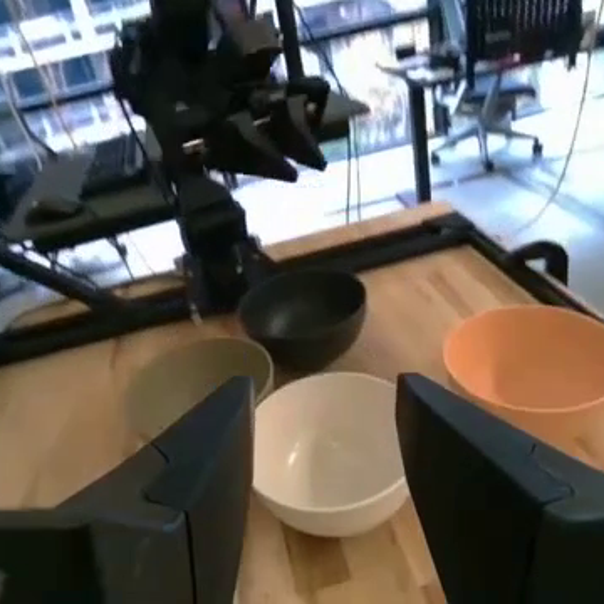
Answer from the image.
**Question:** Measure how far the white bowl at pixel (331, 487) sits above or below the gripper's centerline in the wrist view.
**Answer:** down 0.261 m

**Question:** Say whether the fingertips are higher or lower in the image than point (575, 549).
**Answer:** higher

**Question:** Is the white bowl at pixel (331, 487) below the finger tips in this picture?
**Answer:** yes

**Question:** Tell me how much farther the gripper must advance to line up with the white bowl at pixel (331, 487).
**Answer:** roughly 0.292 m

